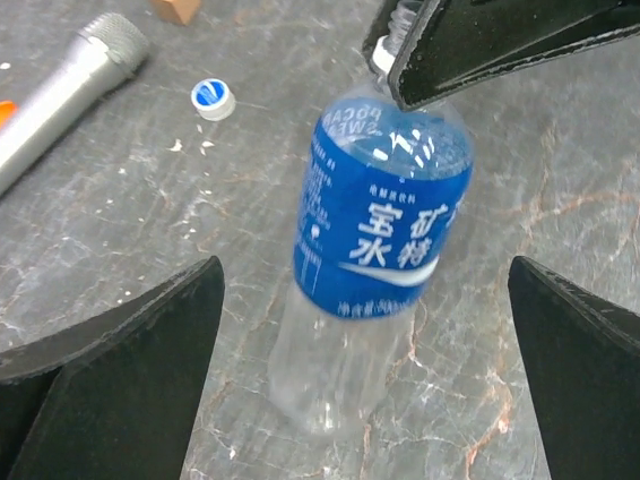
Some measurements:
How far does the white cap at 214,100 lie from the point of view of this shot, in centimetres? 38.0 centimetres
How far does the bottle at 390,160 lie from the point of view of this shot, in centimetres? 15.8 centimetres
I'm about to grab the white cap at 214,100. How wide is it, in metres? 0.029 metres
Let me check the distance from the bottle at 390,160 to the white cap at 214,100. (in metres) 0.266 metres
